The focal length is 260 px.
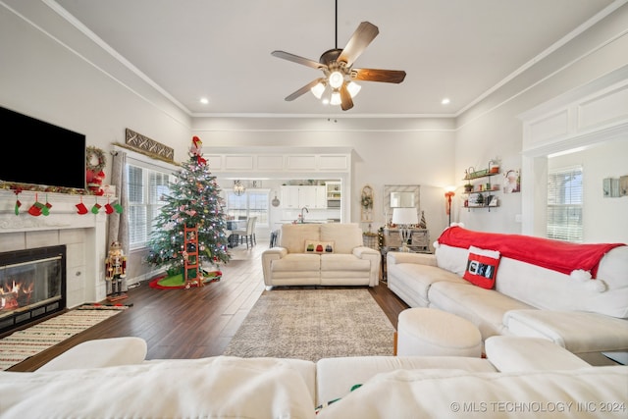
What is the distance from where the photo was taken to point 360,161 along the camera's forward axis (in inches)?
228

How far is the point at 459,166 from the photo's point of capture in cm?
557

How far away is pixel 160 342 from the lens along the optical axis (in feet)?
7.62

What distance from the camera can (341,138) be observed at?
5750 millimetres

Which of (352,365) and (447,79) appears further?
(447,79)

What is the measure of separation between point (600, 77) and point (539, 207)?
170cm

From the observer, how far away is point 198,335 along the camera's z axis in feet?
8.07

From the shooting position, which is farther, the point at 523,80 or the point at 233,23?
the point at 523,80

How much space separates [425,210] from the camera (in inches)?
226

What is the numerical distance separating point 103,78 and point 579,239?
796 cm

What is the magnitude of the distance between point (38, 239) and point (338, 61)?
11.6 feet

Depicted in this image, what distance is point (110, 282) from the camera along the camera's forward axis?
350 cm

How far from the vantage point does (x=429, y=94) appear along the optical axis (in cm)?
475

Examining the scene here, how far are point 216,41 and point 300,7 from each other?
124 centimetres

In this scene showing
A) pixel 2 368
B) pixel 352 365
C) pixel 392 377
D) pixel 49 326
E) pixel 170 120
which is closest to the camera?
pixel 392 377

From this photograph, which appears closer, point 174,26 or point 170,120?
point 174,26

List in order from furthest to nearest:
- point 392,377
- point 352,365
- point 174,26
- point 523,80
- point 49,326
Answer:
point 523,80 > point 174,26 > point 49,326 > point 352,365 > point 392,377

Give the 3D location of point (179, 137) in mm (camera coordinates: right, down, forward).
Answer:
(-2718, -1443, 5223)

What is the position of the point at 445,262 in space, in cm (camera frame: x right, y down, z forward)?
(169, 68, 332)

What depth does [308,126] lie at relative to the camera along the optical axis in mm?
5703

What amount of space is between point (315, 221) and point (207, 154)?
4.98 meters

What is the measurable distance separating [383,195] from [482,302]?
3.87m

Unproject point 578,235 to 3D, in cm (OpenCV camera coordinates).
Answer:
(481, 46, 471)
